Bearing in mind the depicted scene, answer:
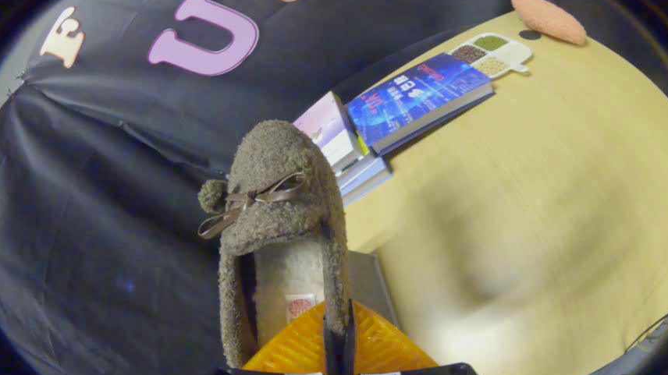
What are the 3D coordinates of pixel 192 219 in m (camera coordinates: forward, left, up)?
(0.793, 0.497, -0.118)

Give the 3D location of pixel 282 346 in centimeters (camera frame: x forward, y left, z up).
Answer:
(8.6, 2.2, -7.6)

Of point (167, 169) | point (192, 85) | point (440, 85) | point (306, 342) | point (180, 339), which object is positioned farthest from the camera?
point (167, 169)

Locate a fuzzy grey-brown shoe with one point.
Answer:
(281, 231)

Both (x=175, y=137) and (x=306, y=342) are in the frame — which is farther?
(x=175, y=137)

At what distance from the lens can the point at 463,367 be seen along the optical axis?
5.5cm

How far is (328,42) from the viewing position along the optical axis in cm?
63.5

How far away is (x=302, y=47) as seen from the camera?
0.642m

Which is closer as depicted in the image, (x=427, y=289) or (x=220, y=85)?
(x=427, y=289)

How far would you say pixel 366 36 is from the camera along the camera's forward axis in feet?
2.049

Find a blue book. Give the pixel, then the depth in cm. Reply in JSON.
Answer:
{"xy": [418, 100], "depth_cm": 41.8}

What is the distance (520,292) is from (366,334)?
0.252m

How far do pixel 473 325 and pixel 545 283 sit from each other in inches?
4.33

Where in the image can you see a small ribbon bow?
[258, 200]

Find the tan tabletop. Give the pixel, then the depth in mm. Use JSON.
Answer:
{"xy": [538, 214], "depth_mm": 248}

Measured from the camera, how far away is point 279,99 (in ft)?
2.601

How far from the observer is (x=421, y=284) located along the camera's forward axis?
322mm

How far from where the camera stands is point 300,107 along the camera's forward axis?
2.737 feet

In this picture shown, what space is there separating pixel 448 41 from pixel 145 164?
1035mm

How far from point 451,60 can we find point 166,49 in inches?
29.90

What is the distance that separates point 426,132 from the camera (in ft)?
1.454

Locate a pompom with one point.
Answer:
(212, 195)

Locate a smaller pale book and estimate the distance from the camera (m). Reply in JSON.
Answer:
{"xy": [328, 128], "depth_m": 0.495}
